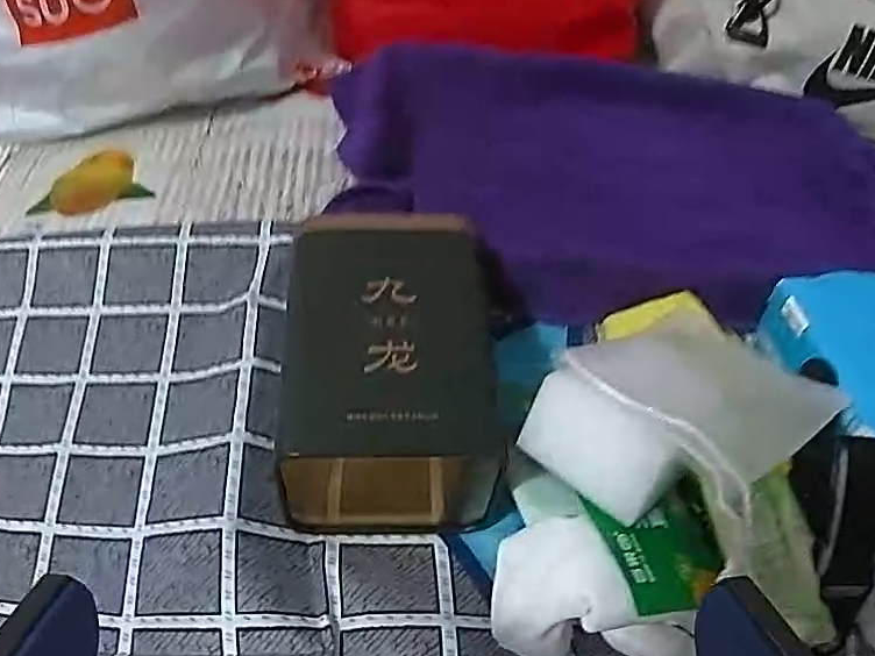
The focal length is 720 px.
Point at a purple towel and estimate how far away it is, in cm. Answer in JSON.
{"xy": [621, 164], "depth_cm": 42.4}
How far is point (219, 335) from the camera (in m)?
0.331
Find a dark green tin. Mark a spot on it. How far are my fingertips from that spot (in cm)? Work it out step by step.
Where the fingertips would meet: pixel (397, 565), depth ≈ 13.1 cm
Dark green tin: pixel (389, 373), depth ≈ 25.1 cm
Forward = object depth - fingertip depth = 25.1 - 13.1 = 12.0 cm
Right of the fingertips ≈ -0.3 cm
Down from the fingertips ≈ -3.6 cm
Distance = sqrt(forward^2 + right^2 + down^2) = sqrt(12.0^2 + (-0.3)^2 + (-3.6)^2) = 12.5 cm
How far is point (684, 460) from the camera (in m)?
0.210
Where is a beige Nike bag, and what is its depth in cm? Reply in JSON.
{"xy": [831, 25], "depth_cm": 40.7}
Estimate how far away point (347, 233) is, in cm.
29.5
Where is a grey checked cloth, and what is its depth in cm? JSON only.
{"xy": [133, 408], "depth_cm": 31.3}
